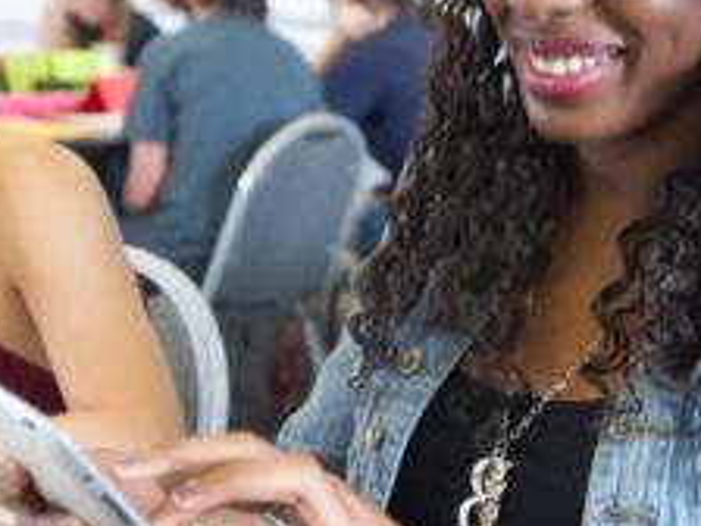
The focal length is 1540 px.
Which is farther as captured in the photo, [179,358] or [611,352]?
[179,358]

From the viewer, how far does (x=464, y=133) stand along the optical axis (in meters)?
1.23

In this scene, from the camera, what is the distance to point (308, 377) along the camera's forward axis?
4.03 m

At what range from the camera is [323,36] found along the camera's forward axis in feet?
19.5

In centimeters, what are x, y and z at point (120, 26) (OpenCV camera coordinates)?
(-82, -84, 539)

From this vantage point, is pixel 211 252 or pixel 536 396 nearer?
pixel 536 396

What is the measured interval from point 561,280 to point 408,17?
334 centimetres

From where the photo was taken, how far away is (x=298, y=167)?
3.37m

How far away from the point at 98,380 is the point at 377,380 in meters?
0.30

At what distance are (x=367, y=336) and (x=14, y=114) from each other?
3.13 meters

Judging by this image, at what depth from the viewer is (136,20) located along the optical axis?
541 centimetres

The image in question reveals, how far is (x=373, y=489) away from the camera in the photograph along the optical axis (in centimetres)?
116

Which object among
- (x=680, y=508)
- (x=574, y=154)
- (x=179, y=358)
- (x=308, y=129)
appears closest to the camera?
(x=680, y=508)

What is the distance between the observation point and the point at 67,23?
5443 mm

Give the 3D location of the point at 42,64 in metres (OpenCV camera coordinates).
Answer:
(-0.90, -0.58, 4.42)

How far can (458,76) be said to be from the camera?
1.23m

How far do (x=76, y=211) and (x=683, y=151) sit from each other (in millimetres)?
600

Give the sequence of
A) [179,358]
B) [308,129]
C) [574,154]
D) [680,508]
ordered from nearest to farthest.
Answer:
1. [680,508]
2. [574,154]
3. [179,358]
4. [308,129]

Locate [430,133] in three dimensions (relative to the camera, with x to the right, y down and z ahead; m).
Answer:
(0.06, -0.11, 1.26)

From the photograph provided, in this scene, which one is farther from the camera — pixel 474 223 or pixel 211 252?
pixel 211 252

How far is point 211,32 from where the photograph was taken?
3.62 metres

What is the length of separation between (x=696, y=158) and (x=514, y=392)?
0.21 m

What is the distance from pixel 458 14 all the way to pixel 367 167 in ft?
8.85
